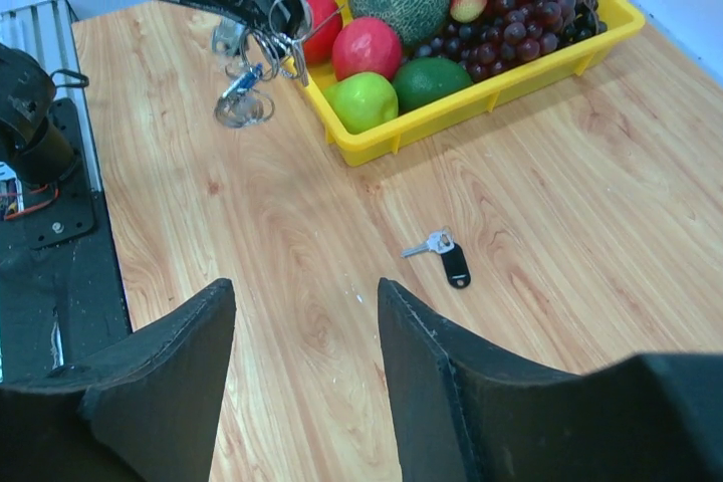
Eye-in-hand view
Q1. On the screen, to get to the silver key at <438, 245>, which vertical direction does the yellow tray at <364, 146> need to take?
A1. down

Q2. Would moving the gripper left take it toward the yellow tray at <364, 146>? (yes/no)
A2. No.

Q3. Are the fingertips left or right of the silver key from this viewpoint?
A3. left

